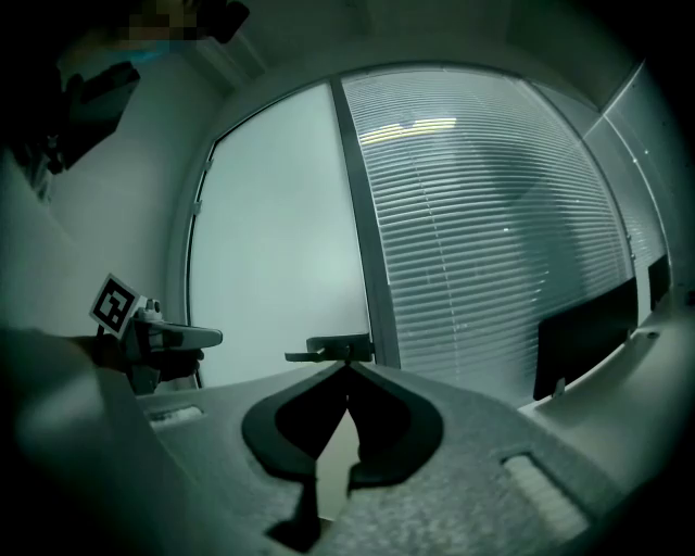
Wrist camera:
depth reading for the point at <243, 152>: 646 millimetres.
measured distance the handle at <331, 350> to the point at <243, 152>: 1017 millimetres.
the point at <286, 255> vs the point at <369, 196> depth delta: 71 millimetres.
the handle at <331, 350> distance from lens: 403 millimetres.
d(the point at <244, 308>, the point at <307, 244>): 334 millimetres.
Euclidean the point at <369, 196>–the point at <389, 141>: 240 millimetres.
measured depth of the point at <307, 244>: 485 millimetres.
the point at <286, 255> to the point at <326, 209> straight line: 195 millimetres.
